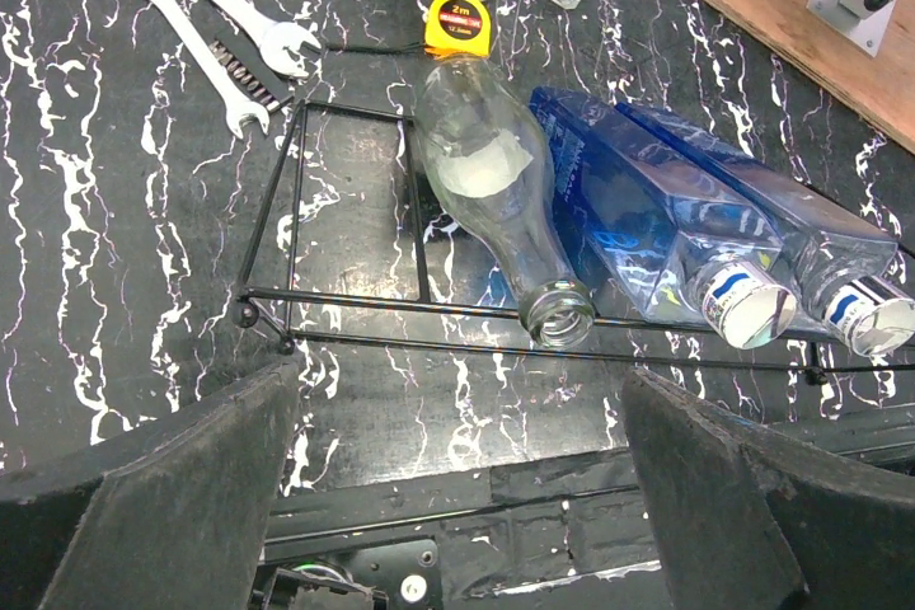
Forward distance along the approach axis, fingertips to the laid bottle at (841, 250)? Use inches.
about 4.3 in

By how much, and which way, is the laid bottle at (841, 250) off to the side of the gripper? Use inches.
7.3 in right

